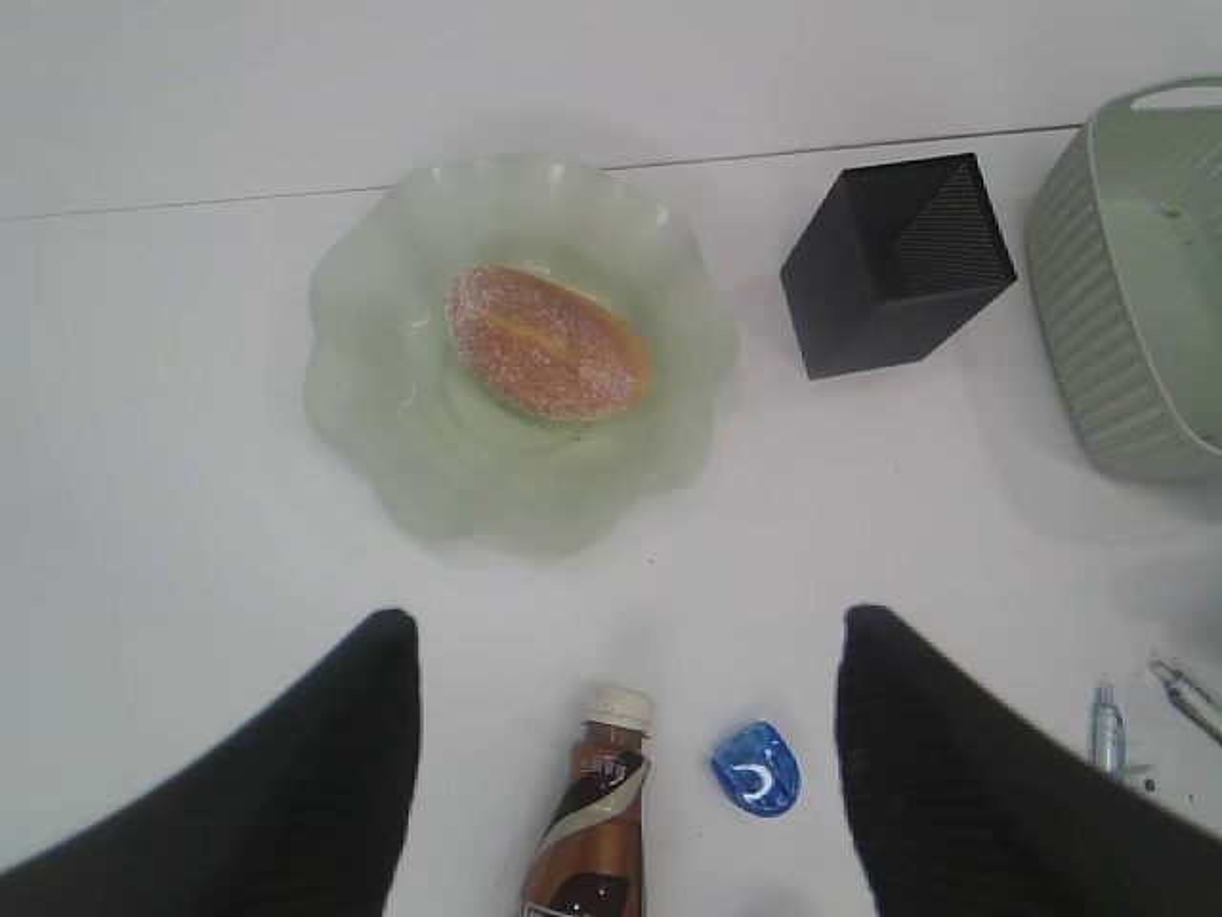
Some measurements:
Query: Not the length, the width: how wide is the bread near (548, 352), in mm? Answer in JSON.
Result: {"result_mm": 64}
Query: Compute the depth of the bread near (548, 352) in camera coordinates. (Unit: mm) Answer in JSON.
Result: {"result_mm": 466}
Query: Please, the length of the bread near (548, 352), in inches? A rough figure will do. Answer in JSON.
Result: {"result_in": 4}
